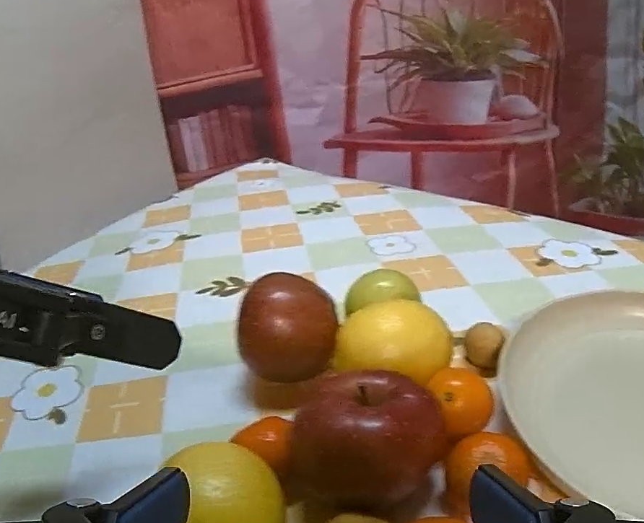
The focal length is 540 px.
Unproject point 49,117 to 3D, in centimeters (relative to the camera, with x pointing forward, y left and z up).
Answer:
(117.0, 65.7, 37.2)

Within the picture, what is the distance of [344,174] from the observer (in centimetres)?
100.2

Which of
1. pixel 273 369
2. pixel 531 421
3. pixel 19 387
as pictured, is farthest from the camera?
pixel 19 387

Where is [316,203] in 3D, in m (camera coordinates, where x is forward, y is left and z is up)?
(0.585, 0.006, 0.064)

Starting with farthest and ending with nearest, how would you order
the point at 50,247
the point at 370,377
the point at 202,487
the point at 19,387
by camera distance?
the point at 50,247, the point at 19,387, the point at 370,377, the point at 202,487

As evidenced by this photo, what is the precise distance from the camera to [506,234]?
47.5cm

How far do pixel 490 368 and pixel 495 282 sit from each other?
11.2 centimetres

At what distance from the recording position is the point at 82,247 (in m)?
0.554

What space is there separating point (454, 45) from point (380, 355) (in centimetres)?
80.7

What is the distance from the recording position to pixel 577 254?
16.99 inches

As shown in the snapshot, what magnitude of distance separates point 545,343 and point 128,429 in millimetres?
251

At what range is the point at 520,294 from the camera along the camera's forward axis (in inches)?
14.97

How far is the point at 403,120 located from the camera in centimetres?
96.1

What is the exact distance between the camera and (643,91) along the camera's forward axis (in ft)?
3.123

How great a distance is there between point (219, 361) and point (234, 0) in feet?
2.356

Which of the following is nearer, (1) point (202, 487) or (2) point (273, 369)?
(1) point (202, 487)

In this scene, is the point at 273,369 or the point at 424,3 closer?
the point at 273,369

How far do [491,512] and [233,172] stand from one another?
663 millimetres

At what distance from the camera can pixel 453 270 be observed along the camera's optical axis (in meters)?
0.421

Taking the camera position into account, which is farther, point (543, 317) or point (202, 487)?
point (543, 317)

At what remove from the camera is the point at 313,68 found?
0.905 metres

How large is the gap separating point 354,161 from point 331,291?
621mm

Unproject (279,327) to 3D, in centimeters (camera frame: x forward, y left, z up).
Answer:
(28.7, 2.3, -3.5)
